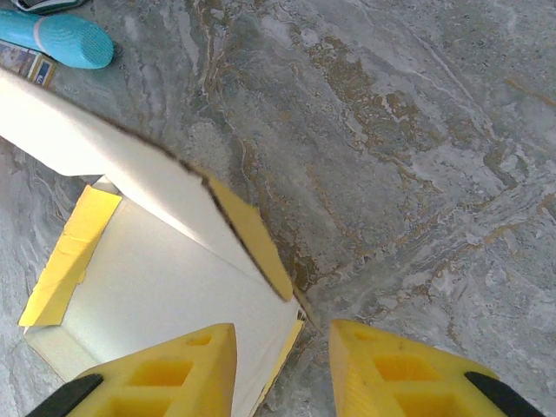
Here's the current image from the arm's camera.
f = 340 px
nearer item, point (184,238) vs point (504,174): point (504,174)
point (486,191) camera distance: 0.206 m
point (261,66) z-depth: 0.274 m
